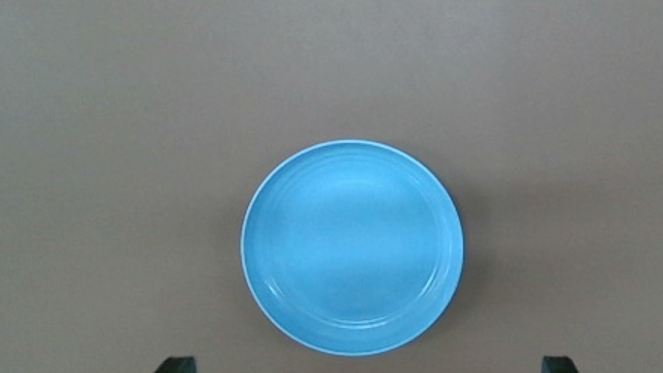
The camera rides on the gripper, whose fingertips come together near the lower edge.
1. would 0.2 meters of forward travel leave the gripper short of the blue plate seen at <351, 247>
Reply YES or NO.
YES
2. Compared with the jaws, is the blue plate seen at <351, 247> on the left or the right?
left
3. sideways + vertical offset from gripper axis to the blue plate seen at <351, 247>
0.043 meters to the left, 0.061 meters down
